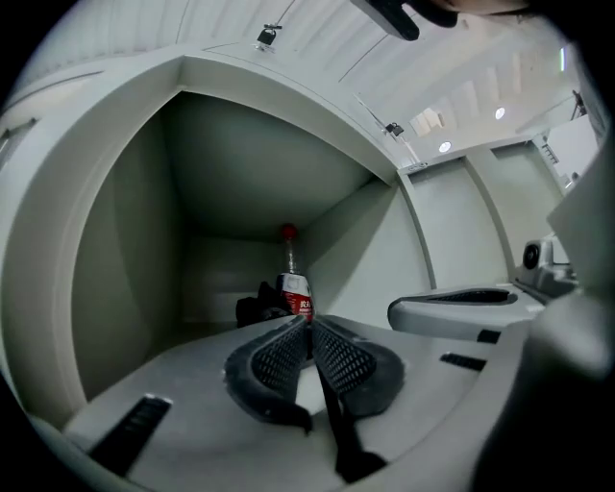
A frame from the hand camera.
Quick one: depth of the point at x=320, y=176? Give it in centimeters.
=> 21.0 cm from the camera.
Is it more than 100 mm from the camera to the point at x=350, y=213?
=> Yes.
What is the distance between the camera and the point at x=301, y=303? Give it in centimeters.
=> 26.4 cm.
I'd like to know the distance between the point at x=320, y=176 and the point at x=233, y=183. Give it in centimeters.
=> They're about 13.2 cm apart.
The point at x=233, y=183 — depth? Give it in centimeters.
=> 19.5 cm.
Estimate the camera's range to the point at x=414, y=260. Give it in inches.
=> 6.2 in or so.
